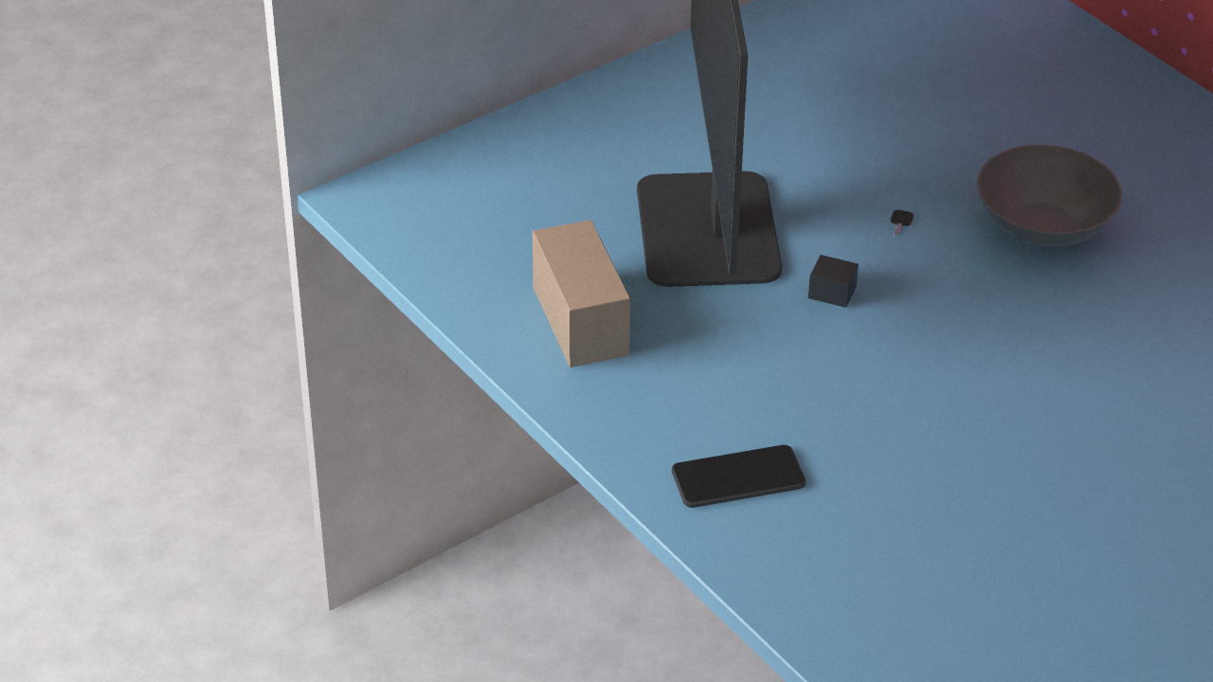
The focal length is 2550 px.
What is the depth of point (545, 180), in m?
3.336
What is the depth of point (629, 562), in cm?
390.8
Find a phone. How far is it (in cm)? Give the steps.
Position in the image: (738, 475)
Edge pixels: (677, 486), (799, 465)
Span in the image = sqrt((799 - 677)^2 + (486 - 465)^2) = 124 px
Real span ≈ 14.5 cm
Distance = focal length * real span / span in the image = 2550 * 14.5 / 124 = 298.2 cm
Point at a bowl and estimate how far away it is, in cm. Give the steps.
Position in the image: (1048, 194)
Edge pixels: (979, 196), (1121, 196)
Span in the image = 1121 - 979 = 142 px
Real span ≈ 17.9 cm
Distance = focal length * real span / span in the image = 2550 * 17.9 / 142 = 321.4 cm
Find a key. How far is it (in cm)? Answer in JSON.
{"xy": [901, 220], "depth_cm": 327.5}
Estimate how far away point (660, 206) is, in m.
3.281
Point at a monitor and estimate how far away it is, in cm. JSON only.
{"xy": [699, 196], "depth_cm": 329.8}
